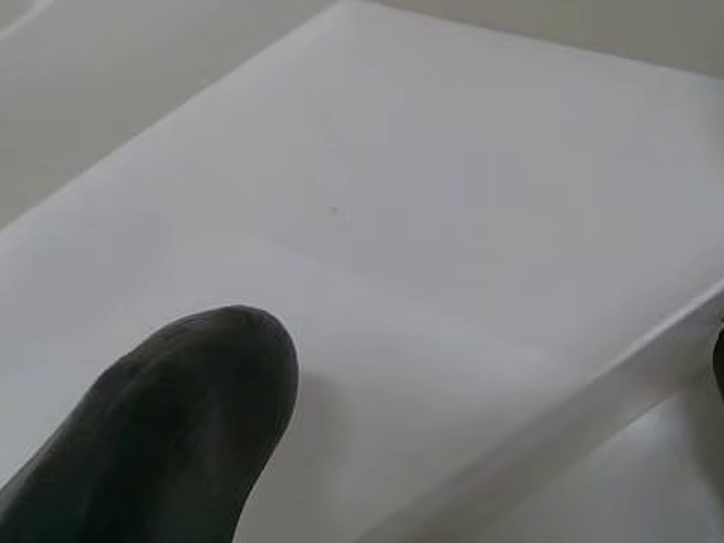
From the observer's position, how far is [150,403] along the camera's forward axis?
0.238 feet

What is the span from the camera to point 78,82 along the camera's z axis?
162 millimetres

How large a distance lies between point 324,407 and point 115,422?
54 mm

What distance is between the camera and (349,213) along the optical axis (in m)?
0.144

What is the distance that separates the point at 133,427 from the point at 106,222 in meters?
0.105

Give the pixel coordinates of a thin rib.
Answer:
[625,388]

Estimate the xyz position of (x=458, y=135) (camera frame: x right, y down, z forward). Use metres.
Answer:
(0.019, -0.026, 0.144)

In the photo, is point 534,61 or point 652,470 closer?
point 652,470

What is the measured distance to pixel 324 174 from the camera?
0.496 feet

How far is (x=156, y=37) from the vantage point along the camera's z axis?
0.162 metres

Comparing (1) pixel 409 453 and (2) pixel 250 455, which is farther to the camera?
(1) pixel 409 453

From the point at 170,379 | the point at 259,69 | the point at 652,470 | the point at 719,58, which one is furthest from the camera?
the point at 259,69

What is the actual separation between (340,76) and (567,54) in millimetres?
48

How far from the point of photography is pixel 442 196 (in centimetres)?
13.8

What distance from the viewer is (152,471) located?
67 millimetres

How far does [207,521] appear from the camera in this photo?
0.075m

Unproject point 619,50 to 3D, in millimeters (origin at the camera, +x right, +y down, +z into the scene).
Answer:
(49, -42, 139)

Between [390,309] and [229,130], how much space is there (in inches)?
2.48
